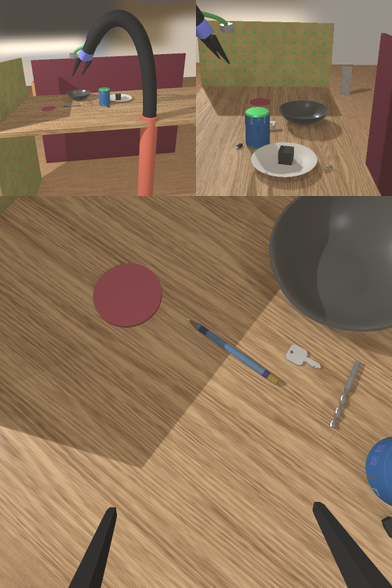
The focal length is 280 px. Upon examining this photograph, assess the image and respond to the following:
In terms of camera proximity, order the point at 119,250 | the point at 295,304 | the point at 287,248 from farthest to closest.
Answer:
1. the point at 119,250
2. the point at 287,248
3. the point at 295,304

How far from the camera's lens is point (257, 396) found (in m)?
0.321

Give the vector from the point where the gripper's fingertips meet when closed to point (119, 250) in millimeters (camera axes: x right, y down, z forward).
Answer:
(-106, -221, 277)

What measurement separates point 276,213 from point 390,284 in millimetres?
166

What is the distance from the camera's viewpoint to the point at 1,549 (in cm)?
108.5

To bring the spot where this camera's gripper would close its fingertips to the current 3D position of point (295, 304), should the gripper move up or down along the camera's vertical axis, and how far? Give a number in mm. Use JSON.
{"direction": "up", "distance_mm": 127}

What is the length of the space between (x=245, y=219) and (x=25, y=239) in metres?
0.293

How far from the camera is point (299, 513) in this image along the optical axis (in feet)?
0.967

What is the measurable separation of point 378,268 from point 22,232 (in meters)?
0.459

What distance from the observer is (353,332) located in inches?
13.06

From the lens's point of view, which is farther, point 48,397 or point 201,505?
point 48,397

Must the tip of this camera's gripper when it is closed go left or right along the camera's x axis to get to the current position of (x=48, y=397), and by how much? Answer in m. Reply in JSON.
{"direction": "left", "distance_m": 0.179}

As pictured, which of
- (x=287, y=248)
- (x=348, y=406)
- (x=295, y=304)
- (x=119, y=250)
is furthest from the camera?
(x=119, y=250)

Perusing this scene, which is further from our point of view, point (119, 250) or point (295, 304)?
point (119, 250)

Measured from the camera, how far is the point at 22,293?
1.178 feet

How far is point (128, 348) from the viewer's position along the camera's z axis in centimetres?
33.9

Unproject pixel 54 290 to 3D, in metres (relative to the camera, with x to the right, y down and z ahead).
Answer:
(-0.179, -0.130, 0.358)

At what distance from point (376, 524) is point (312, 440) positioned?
0.103m

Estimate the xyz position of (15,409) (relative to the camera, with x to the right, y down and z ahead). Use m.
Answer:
(-0.210, 0.021, 0.329)

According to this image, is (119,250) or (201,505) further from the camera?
(119,250)

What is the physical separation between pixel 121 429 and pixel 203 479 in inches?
4.21

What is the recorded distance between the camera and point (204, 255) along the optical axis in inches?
14.17

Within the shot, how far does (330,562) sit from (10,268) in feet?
1.671

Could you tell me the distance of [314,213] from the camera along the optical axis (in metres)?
0.335

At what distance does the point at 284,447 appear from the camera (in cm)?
30.9

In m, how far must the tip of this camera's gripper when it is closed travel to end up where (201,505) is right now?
0.227

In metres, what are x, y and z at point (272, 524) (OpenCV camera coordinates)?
(0.080, 0.138, 0.294)
